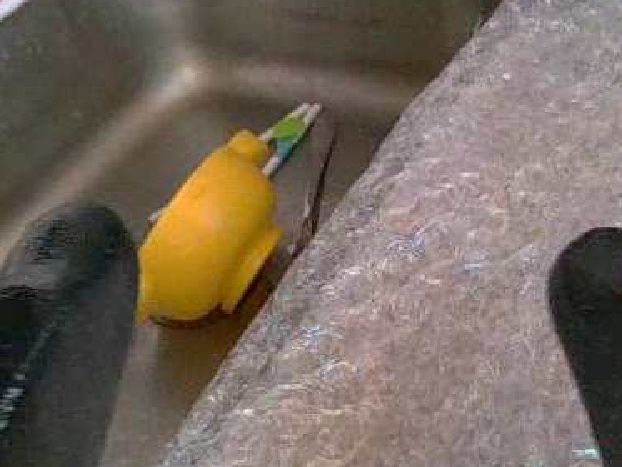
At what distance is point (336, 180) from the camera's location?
46.1cm

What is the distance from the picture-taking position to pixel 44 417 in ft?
0.219

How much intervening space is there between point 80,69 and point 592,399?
46.2 cm

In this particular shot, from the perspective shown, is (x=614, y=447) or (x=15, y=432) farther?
(x=614, y=447)

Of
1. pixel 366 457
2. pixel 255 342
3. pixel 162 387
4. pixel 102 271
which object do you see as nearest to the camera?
pixel 102 271

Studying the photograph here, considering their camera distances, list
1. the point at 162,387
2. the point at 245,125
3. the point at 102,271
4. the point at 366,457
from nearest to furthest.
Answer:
the point at 102,271, the point at 366,457, the point at 162,387, the point at 245,125

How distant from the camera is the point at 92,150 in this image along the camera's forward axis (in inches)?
19.77

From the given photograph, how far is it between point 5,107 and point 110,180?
9.0cm

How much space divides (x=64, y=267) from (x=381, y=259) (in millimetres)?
107

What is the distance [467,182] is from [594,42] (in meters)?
0.073

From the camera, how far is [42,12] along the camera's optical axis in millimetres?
444

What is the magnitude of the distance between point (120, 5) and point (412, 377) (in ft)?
1.390

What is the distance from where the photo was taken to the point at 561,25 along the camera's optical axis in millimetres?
226

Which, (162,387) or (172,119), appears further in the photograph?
(172,119)

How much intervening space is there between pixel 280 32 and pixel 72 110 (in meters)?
0.164

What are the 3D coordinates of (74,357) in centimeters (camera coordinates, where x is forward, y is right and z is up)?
(7.4, -2.6, -1.4)

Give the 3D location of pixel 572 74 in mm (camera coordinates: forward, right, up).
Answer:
(209, 81, 49)

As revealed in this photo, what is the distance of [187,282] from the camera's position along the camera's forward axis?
36.5cm

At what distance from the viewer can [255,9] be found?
1.650 feet

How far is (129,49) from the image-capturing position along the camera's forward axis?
50.8cm

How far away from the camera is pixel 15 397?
63 mm

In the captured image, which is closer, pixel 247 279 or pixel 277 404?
pixel 277 404

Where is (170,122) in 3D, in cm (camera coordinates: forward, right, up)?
(53.1, -11.1, 8.8)
